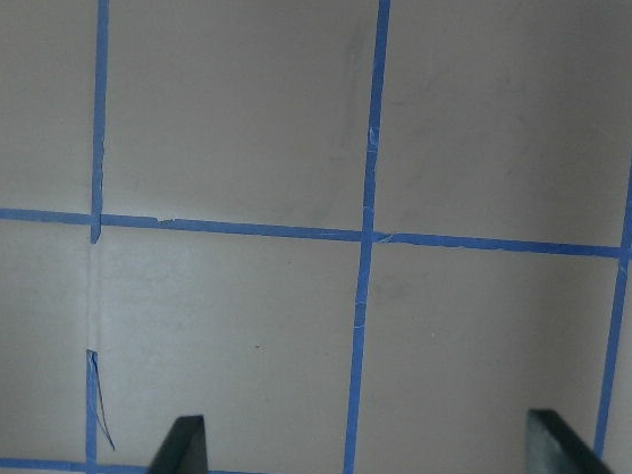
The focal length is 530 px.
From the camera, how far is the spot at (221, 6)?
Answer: 457 mm.
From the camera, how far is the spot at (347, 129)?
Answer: 470 mm.
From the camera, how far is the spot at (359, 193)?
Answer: 477 mm.
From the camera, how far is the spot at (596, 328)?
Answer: 492 mm.
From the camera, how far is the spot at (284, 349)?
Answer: 495 mm.
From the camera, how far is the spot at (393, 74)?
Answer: 464 mm.
